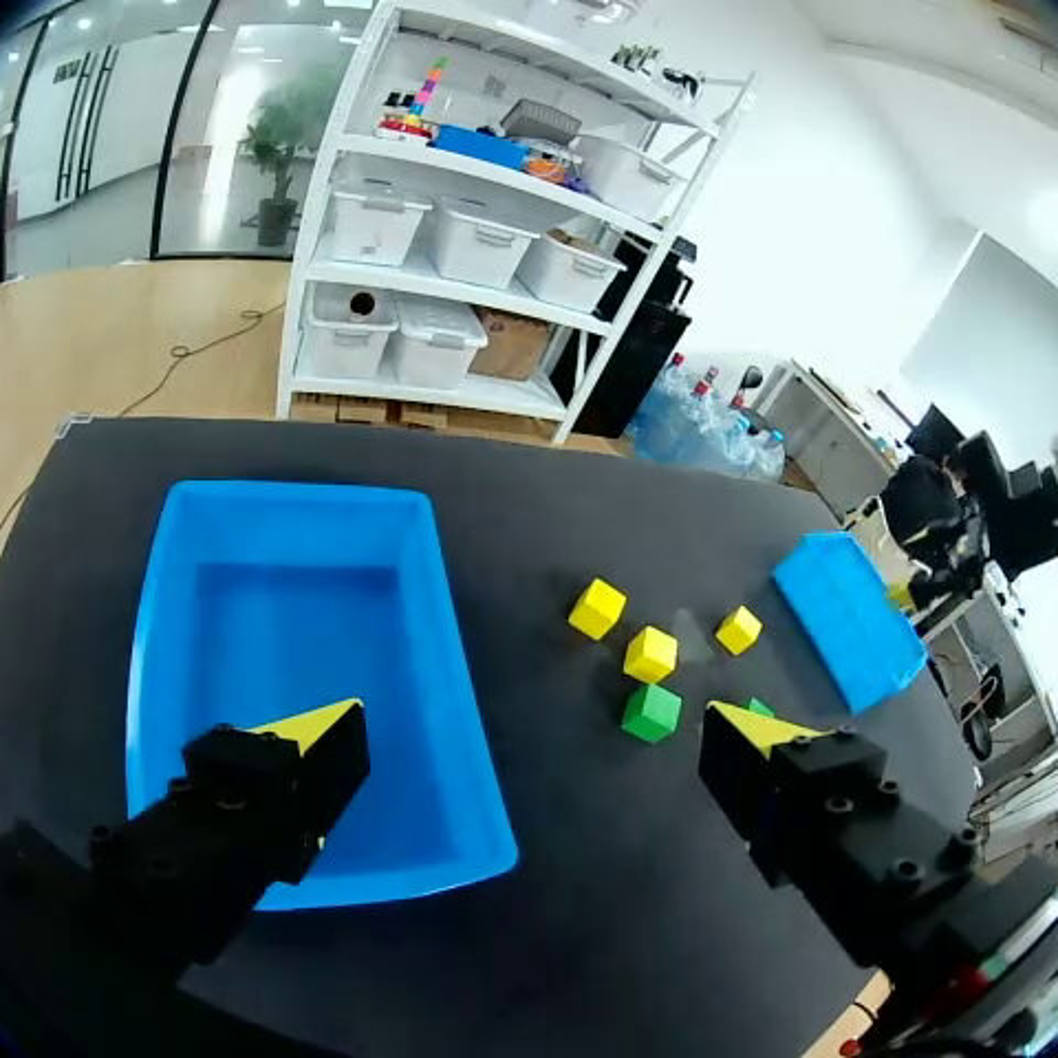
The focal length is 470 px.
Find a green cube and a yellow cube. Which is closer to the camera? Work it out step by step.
Green cube: at (651, 717), depth ≈ 29.9 cm
Yellow cube: at (651, 660), depth ≈ 33.6 cm
Compare the depths: 29.9 < 33.6
Answer: green cube
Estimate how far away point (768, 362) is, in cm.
242.0
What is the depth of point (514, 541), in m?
0.402
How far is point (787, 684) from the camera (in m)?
0.420
